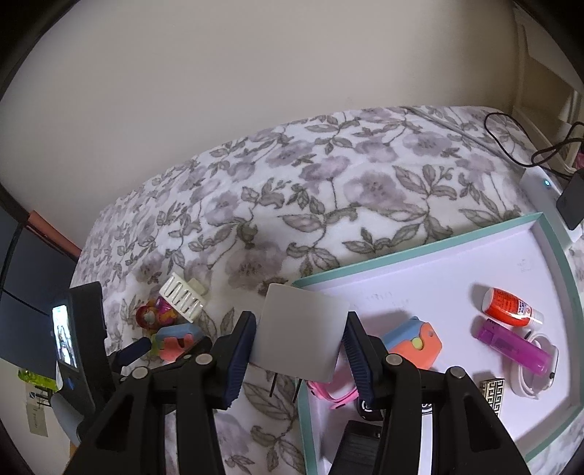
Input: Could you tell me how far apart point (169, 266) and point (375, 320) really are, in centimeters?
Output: Straight line: 29.2 cm.
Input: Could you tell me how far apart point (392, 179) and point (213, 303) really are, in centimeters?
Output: Straight line: 25.8 cm.
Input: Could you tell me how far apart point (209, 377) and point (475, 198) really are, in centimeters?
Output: Straight line: 29.3 cm.
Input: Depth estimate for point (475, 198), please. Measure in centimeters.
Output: Around 19.4 cm.
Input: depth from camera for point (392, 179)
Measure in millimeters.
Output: Roughly 241 mm.
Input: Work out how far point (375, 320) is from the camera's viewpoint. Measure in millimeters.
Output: 180 mm or so.
